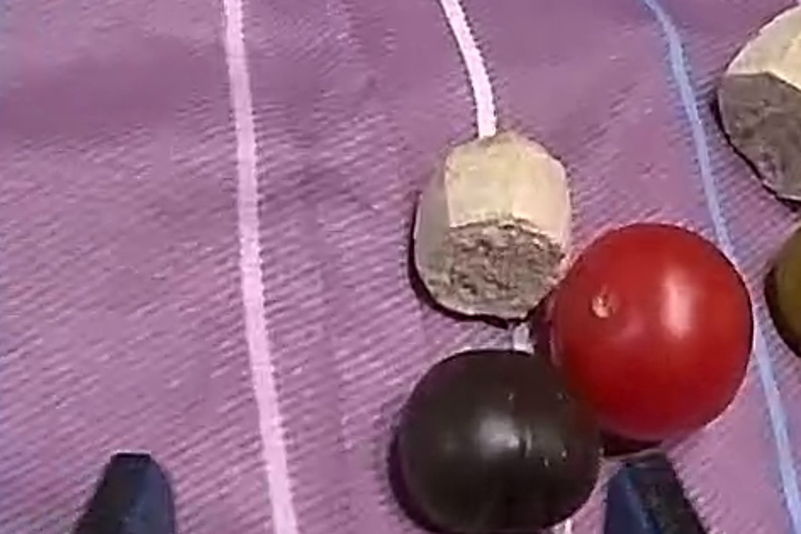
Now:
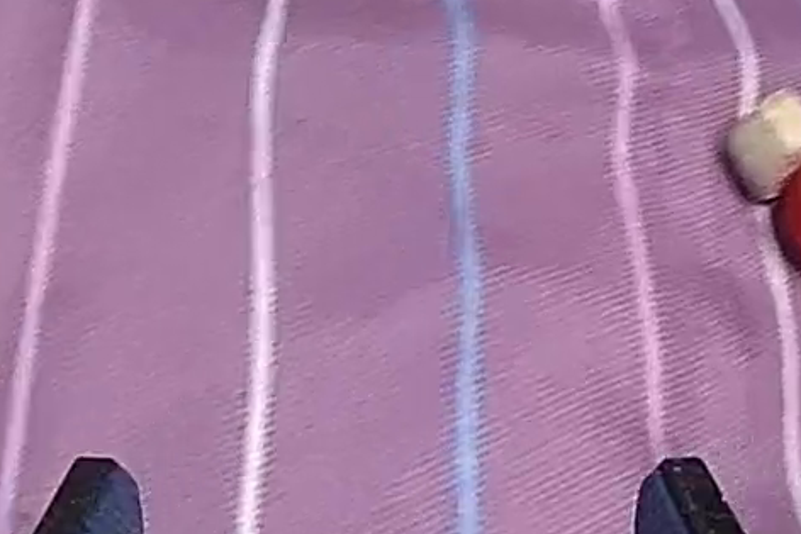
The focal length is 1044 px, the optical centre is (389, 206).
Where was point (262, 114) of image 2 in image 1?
out of view
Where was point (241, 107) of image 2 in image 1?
out of view
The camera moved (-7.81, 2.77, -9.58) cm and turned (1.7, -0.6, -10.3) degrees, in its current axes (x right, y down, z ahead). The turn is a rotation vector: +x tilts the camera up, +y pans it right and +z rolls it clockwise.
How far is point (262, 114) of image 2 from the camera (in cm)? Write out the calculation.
In image 1: out of view, so can't triangulate
Depth: about 22.3 cm
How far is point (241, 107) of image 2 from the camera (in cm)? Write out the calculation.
In image 1: out of view, so can't triangulate
Depth: about 22.2 cm
